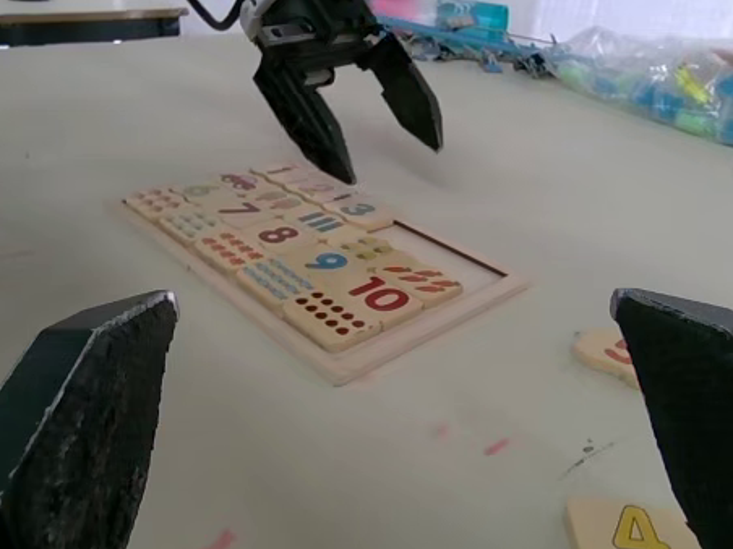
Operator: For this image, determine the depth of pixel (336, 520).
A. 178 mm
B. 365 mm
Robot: A.
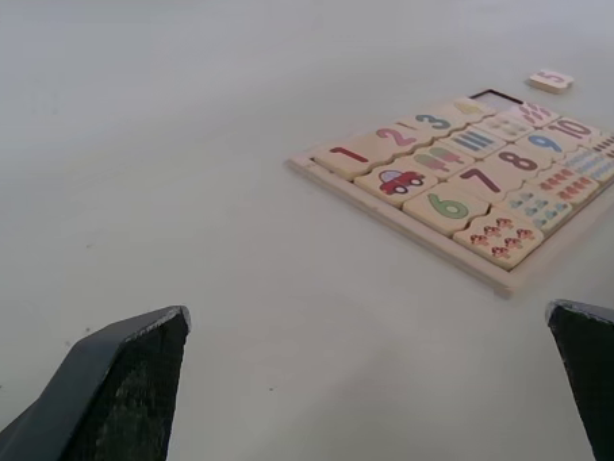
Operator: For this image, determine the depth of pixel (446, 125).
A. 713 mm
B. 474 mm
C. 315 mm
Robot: C.
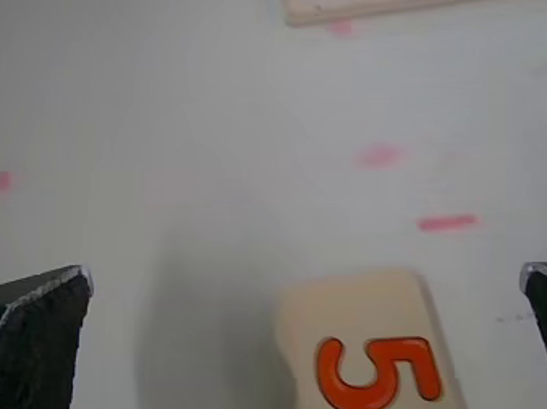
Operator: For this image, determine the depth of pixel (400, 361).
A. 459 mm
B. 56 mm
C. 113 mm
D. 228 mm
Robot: C.
